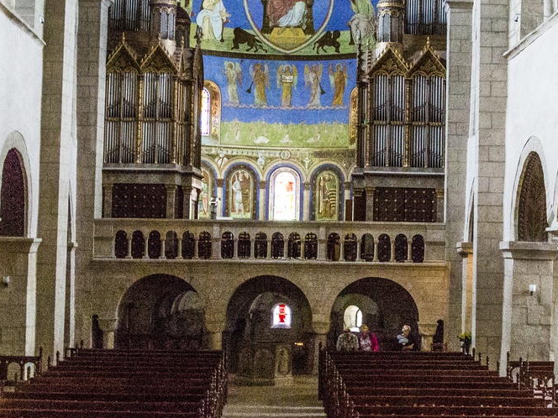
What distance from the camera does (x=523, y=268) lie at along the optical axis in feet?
65.7

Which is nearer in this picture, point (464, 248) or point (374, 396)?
point (374, 396)

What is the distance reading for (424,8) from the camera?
29.9m

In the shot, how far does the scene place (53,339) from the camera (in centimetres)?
2130

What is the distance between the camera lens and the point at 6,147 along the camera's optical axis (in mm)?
18556

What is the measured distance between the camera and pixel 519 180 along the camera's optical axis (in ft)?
66.4

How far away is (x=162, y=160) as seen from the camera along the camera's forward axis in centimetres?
2916

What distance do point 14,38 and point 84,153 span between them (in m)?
8.46

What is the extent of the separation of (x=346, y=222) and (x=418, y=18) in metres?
6.28

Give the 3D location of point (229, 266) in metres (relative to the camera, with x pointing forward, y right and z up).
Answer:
(27.43, -1.19, -1.40)

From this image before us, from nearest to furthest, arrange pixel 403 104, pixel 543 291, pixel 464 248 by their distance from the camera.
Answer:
pixel 543 291 → pixel 464 248 → pixel 403 104

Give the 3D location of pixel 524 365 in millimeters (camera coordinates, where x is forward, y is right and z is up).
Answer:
(18436, 4125, -2630)

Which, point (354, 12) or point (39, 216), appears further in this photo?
point (354, 12)

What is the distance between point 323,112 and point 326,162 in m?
1.54

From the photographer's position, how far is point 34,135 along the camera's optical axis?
67.7ft

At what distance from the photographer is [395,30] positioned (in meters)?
30.3

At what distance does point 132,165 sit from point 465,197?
8.73 metres

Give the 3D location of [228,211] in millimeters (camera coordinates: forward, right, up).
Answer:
(34072, -1531, -54)

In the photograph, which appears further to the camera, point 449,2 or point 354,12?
point 354,12

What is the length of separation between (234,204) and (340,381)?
18.2m

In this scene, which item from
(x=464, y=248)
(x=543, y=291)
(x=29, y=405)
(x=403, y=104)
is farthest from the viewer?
(x=403, y=104)

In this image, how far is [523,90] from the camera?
20.0 metres

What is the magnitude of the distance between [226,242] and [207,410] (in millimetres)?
12808
